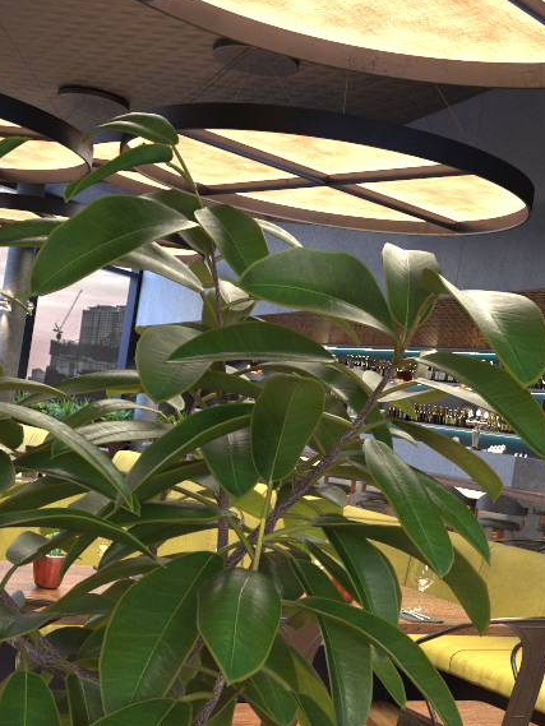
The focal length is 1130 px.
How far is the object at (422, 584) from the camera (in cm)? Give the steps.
Endpoints: (424, 563), (412, 613)
Physical span ≈ 20.1 cm
Apparent span = √((424 - 412)² + (613 - 563)²) = 51 px
Distance from the camera = focal length · physical span / apparent span = 1130 · 20.1 / 51 = 445.4 cm
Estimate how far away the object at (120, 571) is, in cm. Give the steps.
Endpoints: (92, 575), (149, 562)
Physical span ≈ 21.7 cm
Apparent span = √((149 - 92)² + (575 - 562)²) = 58 px
Distance from the camera = focal length · physical span / apparent span = 1130 · 21.7 / 58 = 422.8 cm
